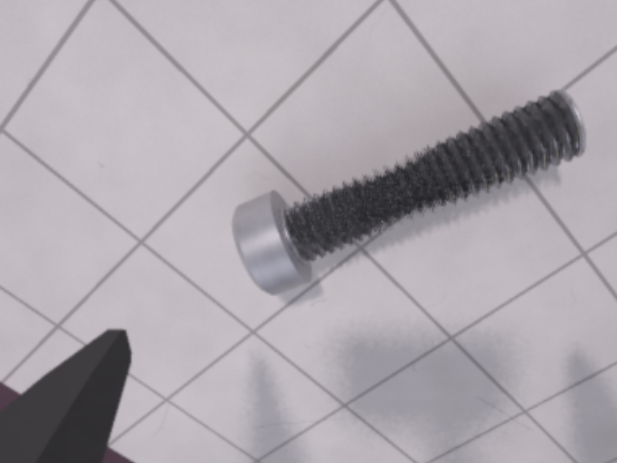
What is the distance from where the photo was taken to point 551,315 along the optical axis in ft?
0.640

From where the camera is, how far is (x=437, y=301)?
19.2cm

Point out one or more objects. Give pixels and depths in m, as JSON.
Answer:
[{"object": "bolt", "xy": [444, 173], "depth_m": 0.147}]

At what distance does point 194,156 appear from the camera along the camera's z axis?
6.56 inches

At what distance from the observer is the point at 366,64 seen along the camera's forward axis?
0.155m

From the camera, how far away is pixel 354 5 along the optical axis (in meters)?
0.148

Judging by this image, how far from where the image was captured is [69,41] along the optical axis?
15.1cm

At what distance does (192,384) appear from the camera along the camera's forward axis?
21.1 centimetres

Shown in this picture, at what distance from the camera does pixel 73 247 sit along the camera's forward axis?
0.181m

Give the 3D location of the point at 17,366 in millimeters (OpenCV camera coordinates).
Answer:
(-123, 57, 206)
